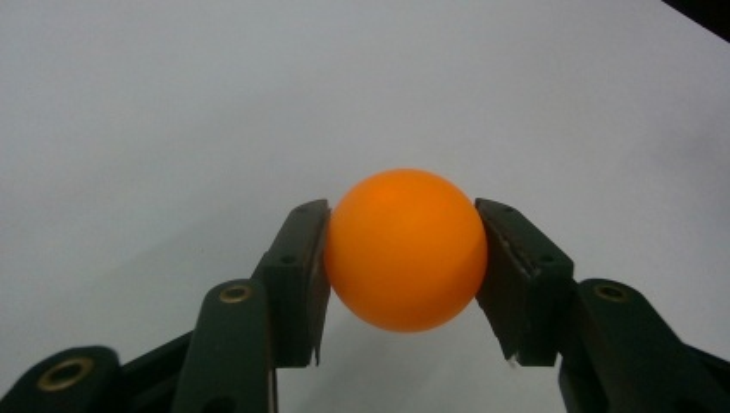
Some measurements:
depth reading for the orange ball at pixel x=405, y=250	7.2 cm
direct distance the surface at x=692, y=147–the surface at x=18, y=339	39.5 cm
line length the orange ball at pixel x=405, y=250 to the surface at x=352, y=176	12.7 cm
depth to the surface at x=525, y=176	22.0 cm
estimated 3D distance, the surface at x=479, y=264 to the surface at x=525, y=176	16.0 cm
the surface at x=489, y=300 vs the surface at x=352, y=176 nearer camera	The surface at x=489, y=300
